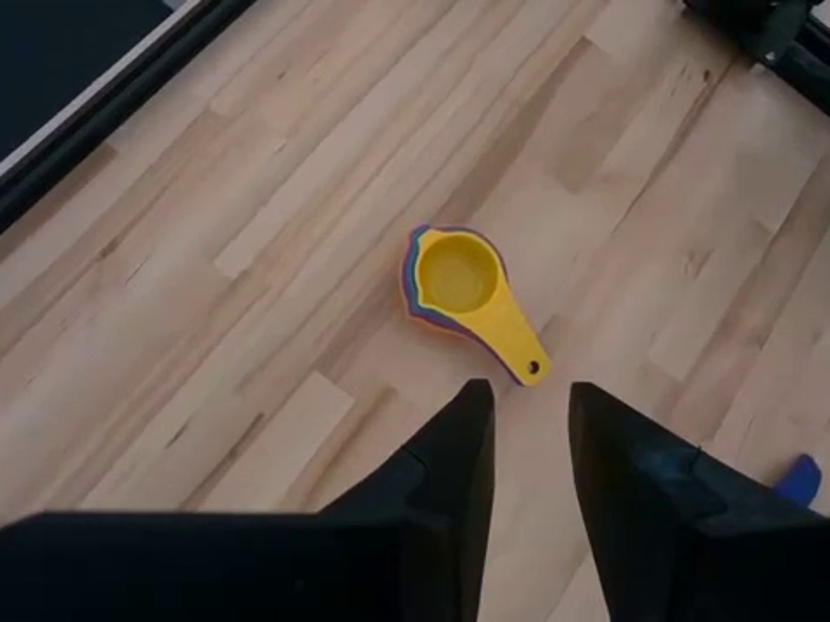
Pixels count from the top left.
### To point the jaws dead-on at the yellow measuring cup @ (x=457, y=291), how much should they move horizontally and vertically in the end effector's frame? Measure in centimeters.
left: 3.6 centimetres / down: 7.4 centimetres

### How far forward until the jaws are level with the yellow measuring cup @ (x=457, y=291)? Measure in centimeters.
31.9 centimetres

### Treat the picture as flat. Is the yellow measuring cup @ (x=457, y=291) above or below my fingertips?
above

